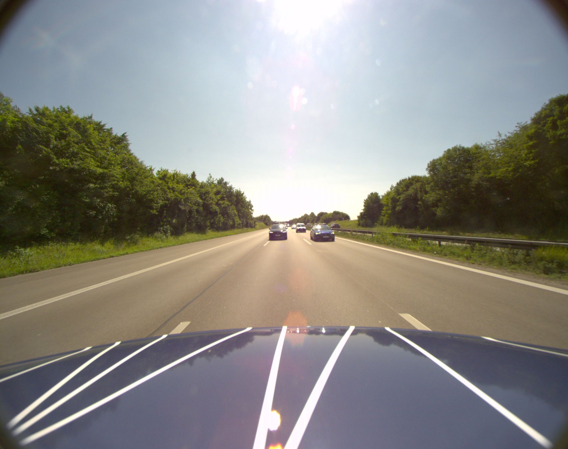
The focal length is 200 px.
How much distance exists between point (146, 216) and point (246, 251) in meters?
13.9

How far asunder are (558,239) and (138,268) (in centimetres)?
3397

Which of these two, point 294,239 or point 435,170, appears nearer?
point 294,239

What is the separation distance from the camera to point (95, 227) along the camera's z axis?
1484 centimetres

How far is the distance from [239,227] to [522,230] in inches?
2212

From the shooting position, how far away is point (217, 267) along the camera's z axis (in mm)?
8143

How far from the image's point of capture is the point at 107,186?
15.0 meters

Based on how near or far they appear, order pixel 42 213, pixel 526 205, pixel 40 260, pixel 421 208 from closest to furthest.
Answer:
pixel 40 260
pixel 42 213
pixel 526 205
pixel 421 208

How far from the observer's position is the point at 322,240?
19.6 metres

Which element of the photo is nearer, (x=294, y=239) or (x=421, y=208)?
(x=294, y=239)

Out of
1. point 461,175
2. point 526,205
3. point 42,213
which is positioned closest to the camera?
point 42,213

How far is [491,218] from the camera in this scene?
29.5 metres

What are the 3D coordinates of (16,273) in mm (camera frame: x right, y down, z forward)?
(-10554, 1818, 7850)

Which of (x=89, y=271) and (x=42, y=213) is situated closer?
(x=89, y=271)

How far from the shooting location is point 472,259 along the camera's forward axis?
7605 millimetres

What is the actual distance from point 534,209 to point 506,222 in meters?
3.53

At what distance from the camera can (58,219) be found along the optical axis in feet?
39.9

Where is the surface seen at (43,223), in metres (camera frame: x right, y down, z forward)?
(-13.52, -0.16, 11.17)

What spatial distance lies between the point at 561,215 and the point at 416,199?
24.1 meters

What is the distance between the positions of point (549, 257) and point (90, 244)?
73.2ft

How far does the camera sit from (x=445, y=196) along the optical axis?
34.4 m

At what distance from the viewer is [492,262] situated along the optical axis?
22.4ft

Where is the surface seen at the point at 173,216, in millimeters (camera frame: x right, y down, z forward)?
(-14263, -1321, 25474)
